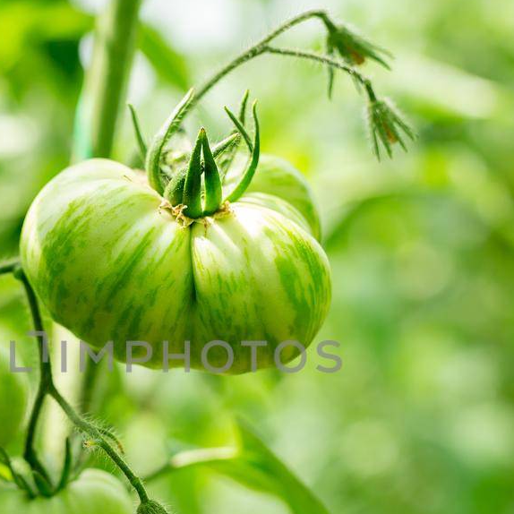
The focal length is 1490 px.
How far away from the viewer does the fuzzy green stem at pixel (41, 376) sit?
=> 14.6in
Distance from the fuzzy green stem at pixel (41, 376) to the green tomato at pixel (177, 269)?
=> 2.3in
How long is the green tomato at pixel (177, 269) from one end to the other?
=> 2.7in
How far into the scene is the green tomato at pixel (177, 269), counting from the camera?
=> 12.9in
